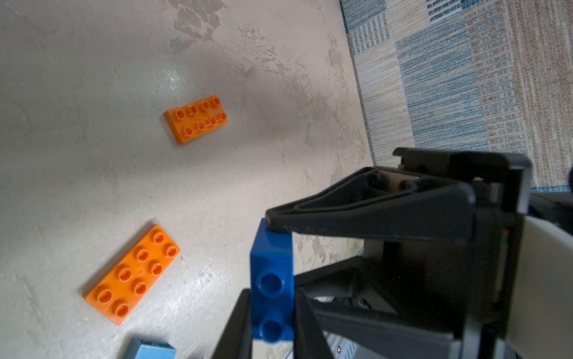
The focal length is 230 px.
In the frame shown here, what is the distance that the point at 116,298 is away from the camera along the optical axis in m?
0.163

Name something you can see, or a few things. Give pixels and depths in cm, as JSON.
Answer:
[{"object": "dark blue lego brick", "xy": [272, 256], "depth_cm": 8.3}, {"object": "orange brick", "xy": [132, 274], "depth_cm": 17.1}]

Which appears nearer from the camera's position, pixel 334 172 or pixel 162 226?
pixel 162 226

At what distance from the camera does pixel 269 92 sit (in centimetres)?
34.0

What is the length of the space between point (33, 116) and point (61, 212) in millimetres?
63

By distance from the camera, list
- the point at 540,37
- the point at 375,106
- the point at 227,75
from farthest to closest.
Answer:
the point at 375,106 → the point at 540,37 → the point at 227,75

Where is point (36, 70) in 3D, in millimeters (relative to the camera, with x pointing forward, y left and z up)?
(147, 172, 70)

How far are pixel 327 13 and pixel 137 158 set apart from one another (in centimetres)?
54.6

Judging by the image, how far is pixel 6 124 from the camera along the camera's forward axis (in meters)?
0.135

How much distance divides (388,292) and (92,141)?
22.1 centimetres

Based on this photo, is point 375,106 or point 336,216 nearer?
point 336,216

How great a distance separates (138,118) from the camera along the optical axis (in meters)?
0.195

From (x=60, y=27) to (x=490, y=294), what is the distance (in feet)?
0.972

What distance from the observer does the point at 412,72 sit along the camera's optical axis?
60.1cm

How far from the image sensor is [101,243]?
166mm

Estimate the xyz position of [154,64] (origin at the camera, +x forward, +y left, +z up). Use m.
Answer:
(0.211, 0.126, 0.103)

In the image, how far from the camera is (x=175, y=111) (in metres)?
0.214

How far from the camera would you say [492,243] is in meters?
0.094
